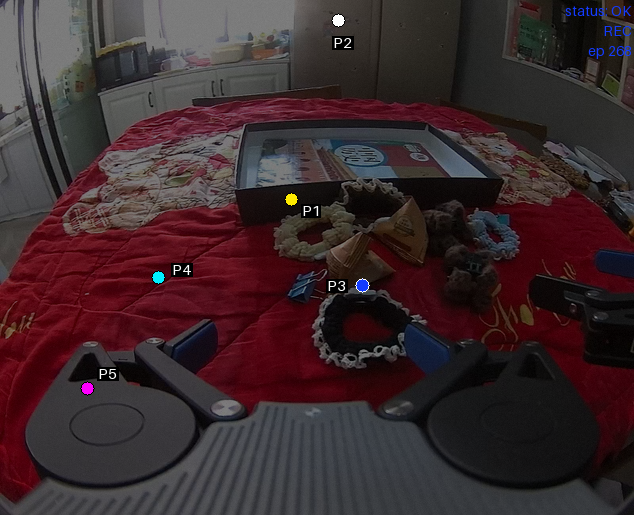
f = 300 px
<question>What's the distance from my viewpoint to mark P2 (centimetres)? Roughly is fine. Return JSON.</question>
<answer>{"answer_cm": 112}</answer>
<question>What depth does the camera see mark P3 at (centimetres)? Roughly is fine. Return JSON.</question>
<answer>{"answer_cm": 22}</answer>
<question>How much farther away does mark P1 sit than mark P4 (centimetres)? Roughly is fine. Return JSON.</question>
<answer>{"answer_cm": 5}</answer>
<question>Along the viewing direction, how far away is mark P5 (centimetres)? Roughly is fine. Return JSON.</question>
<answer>{"answer_cm": 6}</answer>
